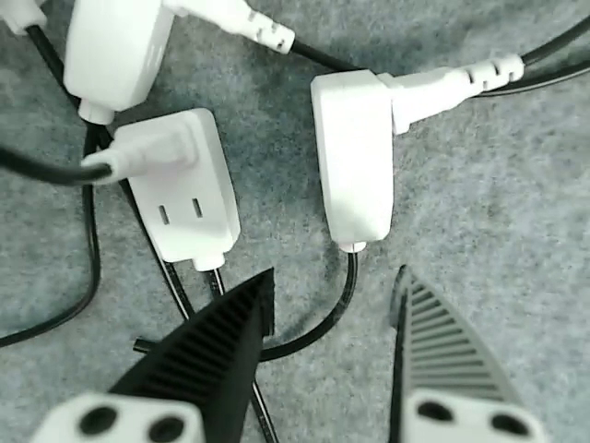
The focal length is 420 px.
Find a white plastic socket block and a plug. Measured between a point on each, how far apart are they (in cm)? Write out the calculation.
White plastic socket block: pixel (351, 101), depth: about 11.1 cm
Plug: pixel (117, 37), depth: about 11.3 cm
Difference across the image: about 6.5 cm
Depth difference = 11.3 - 11.1 = 0.2 cm
Total distance = sqrt(difference across the image^2 + depth difference^2) = sqrt(6.5^2 + 0.2^2) = 6.5 cm
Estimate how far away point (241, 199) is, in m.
0.155
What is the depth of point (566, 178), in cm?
14.5
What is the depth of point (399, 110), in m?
0.113
